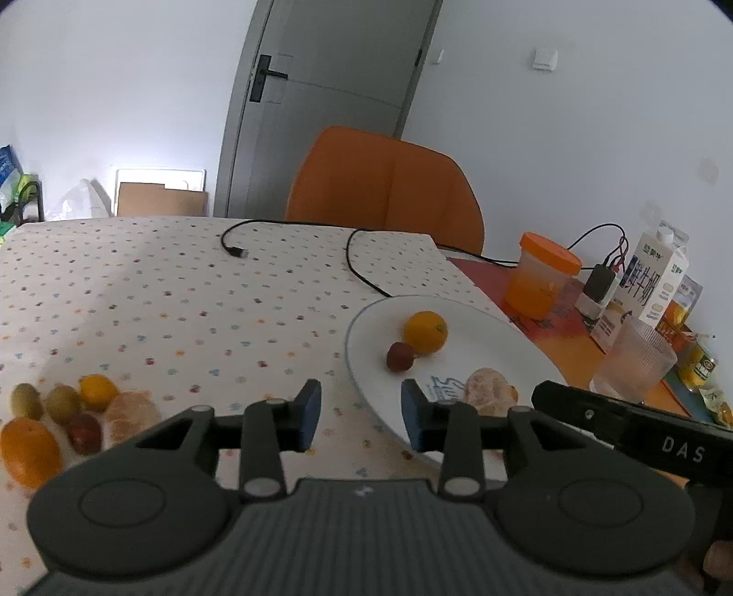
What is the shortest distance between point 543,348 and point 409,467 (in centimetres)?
28.5

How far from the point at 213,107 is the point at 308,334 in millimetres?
1463

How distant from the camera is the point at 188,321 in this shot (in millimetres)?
262

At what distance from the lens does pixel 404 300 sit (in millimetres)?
316

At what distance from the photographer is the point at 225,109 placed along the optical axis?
1.263m

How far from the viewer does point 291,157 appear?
149.8 centimetres

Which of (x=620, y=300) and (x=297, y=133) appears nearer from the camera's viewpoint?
(x=620, y=300)

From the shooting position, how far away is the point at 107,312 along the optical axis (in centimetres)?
23.5

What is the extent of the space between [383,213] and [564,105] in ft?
2.275

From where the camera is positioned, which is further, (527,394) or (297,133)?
(297,133)

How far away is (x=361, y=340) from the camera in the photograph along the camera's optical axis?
0.257 metres

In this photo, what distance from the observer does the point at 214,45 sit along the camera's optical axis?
41.73 inches

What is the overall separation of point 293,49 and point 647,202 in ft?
4.877

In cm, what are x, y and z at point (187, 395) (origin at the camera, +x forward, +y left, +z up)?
(20.2, 11.9, -5.9)

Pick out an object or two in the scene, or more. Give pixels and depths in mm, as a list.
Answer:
- white plate [486,321]: 331 mm
- dotted tablecloth [183,298]: 283 mm
- orange [425,331]: 287 mm
- small red fruit [400,356]: 263 mm

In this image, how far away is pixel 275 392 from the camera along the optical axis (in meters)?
0.228

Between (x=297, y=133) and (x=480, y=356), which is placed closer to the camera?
(x=480, y=356)

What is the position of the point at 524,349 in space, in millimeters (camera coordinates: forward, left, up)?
(309, -157, -41)
